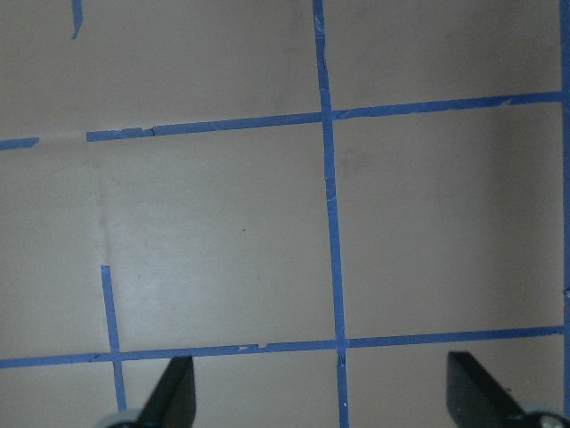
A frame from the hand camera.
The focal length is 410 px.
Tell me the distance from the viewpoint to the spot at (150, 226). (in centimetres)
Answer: 43.9 centimetres.
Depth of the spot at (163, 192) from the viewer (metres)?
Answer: 0.434 metres.
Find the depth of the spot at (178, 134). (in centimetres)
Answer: 42.5 centimetres.
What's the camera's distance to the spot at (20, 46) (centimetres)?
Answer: 41.8 centimetres.
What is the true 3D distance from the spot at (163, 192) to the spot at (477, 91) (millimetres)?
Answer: 334 millimetres.
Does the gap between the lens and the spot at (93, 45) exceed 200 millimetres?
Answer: Yes.
